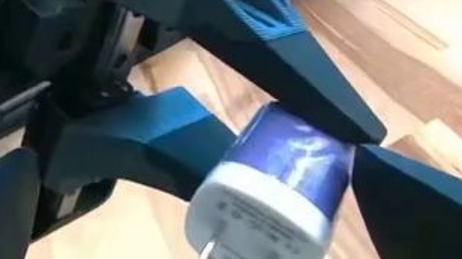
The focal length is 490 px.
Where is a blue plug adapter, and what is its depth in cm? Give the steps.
Position in the image: (270, 192)
Endpoints: (210, 172), (323, 256)
Apparent size = sqrt((323 - 210)^2 + (256 - 172)^2) = 141 px
Real size ≈ 2.9 cm
Depth = focal length * real size / apparent size = 490 * 2.9 / 141 = 10.1 cm
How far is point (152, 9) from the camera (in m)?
0.127
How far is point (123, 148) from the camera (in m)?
0.147
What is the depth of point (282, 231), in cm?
10.1
